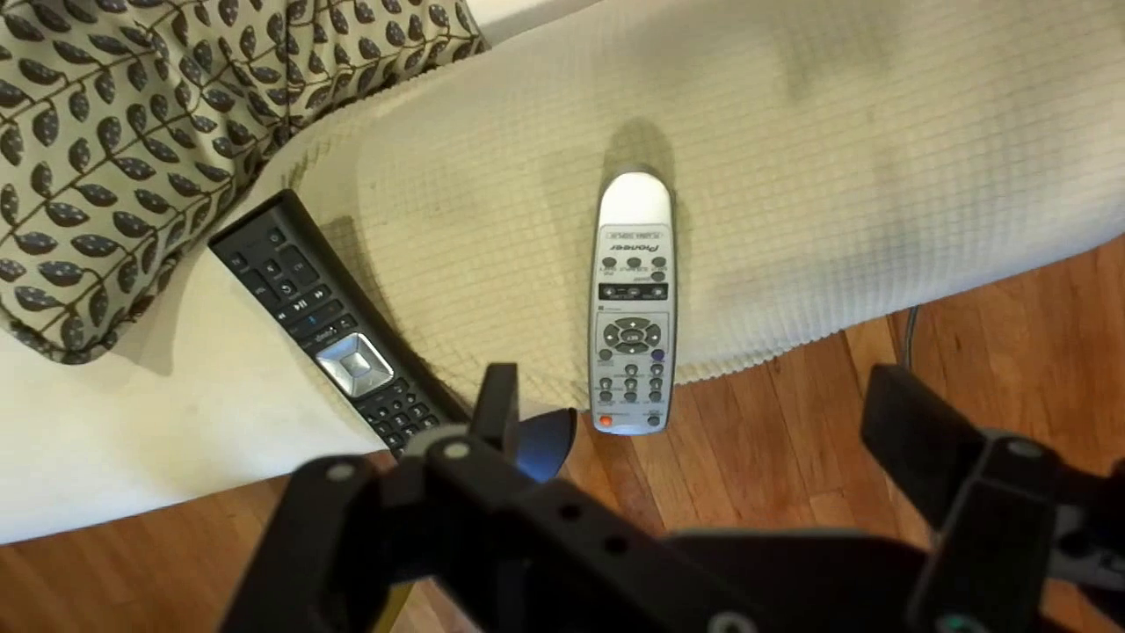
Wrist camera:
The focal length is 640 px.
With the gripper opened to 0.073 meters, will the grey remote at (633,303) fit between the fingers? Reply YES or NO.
YES
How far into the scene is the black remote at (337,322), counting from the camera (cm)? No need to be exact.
About 34 centimeters
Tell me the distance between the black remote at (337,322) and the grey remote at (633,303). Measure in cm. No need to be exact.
About 15 centimeters
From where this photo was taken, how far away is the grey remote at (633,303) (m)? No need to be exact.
About 0.33 meters
